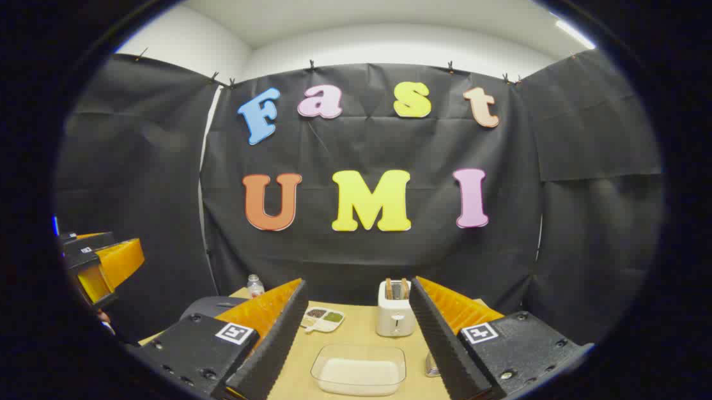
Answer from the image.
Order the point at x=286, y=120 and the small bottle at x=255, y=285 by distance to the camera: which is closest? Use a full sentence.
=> Comparing how far the point at x=286, y=120 and the small bottle at x=255, y=285 are from the camera, the nearer is the small bottle at x=255, y=285.
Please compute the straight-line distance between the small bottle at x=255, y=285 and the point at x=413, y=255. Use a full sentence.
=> distance from the small bottle at x=255, y=285 to the point at x=413, y=255 is roughly 68.6 cm
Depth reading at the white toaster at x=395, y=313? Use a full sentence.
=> The camera is separated from the white toaster at x=395, y=313 by 52.9 cm.
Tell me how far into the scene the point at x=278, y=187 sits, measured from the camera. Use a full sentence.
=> The z-distance from the camera to the point at x=278, y=187 is 95.6 cm.
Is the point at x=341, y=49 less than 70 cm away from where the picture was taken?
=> no
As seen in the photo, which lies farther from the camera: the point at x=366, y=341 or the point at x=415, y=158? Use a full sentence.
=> As for the point at x=366, y=341 and the point at x=415, y=158, the farther away is the point at x=415, y=158.
